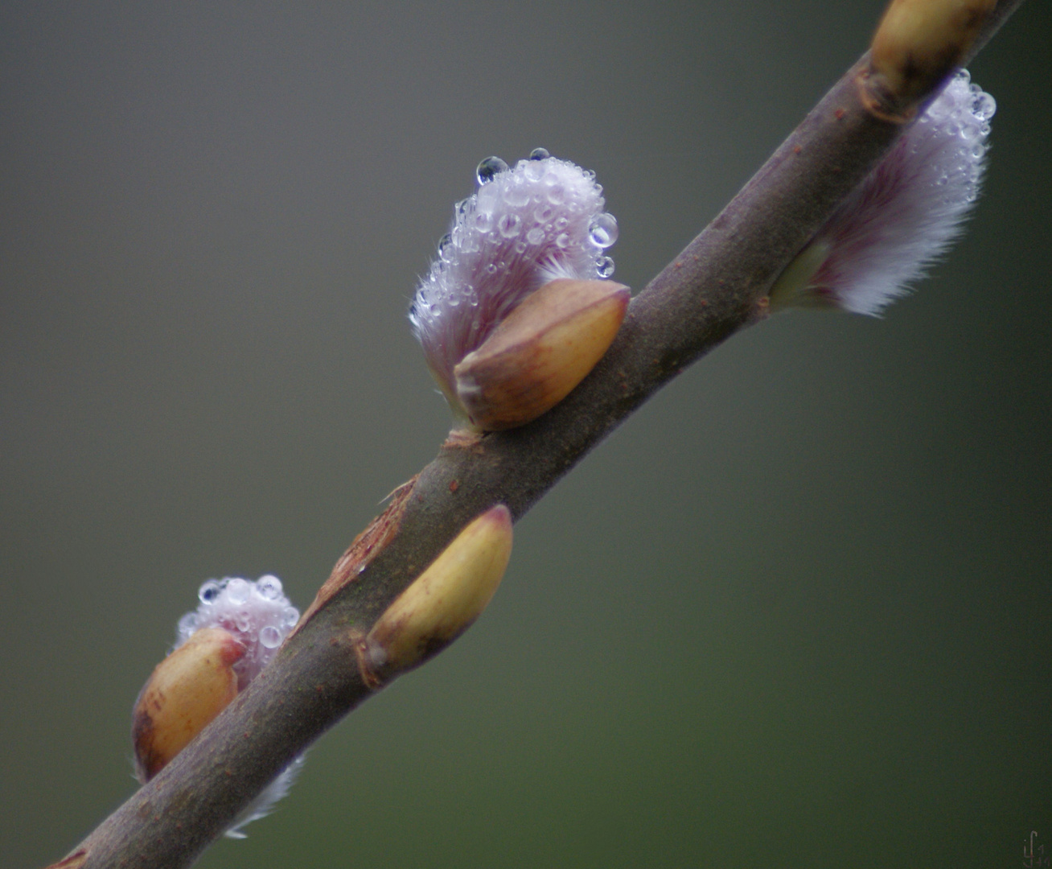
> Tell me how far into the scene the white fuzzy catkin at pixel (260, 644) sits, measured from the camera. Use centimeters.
About 6.4 cm
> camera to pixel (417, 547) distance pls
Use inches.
About 2.0 in
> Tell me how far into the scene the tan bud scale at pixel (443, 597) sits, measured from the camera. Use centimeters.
About 4.9 cm
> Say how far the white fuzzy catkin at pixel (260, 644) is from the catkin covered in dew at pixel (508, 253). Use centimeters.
About 2.5 cm
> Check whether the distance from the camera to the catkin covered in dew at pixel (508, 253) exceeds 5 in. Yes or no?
No
